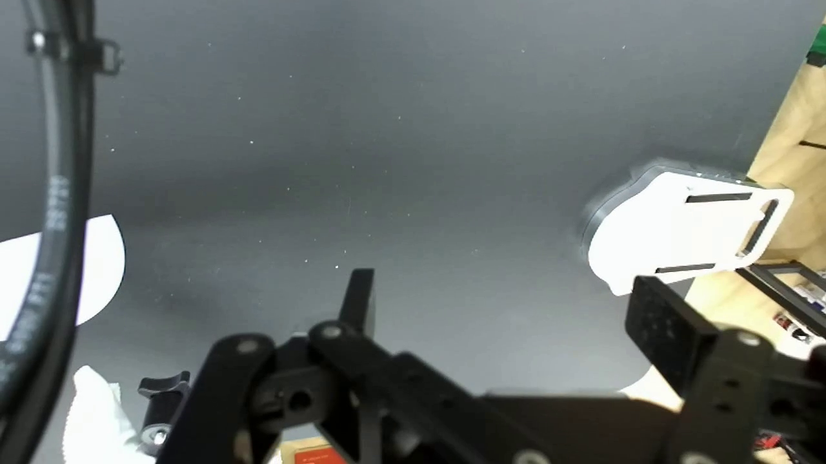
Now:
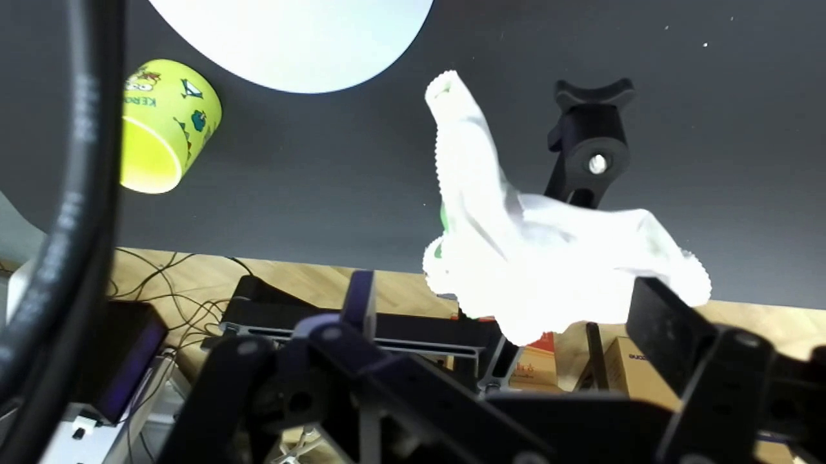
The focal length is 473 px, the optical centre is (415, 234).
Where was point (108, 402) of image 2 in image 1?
out of view
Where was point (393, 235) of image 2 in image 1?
hidden
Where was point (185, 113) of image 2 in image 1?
out of view
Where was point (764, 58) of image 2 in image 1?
[379, 269]
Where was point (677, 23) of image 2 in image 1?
[313, 257]
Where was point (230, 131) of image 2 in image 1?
out of view
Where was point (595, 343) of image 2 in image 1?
hidden
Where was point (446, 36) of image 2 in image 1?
[144, 285]
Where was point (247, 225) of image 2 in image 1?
out of view
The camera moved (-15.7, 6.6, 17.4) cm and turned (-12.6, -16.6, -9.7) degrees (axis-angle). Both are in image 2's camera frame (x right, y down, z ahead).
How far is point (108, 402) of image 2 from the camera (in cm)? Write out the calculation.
Match in image 1: out of view, so can't triangulate
Depth by eye ≈ 208.5 cm
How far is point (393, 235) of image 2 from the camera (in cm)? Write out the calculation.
Match in image 1: hidden, so can't triangulate
Depth by eye ≈ 59.3 cm
